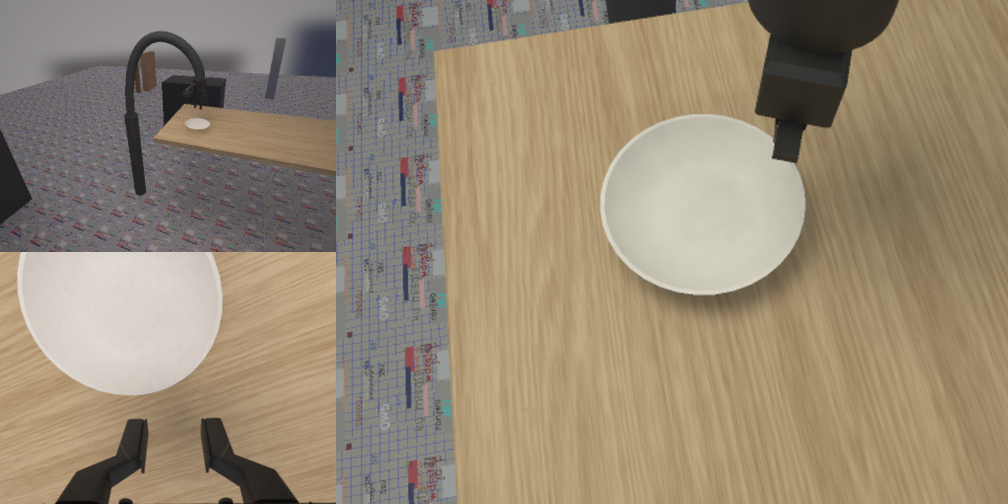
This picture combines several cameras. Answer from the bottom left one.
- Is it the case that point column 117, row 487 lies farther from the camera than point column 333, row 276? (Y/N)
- Y
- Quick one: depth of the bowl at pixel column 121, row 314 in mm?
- 197mm
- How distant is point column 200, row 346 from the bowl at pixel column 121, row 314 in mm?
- 69mm
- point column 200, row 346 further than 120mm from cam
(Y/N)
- Y
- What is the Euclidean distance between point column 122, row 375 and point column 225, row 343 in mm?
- 94mm
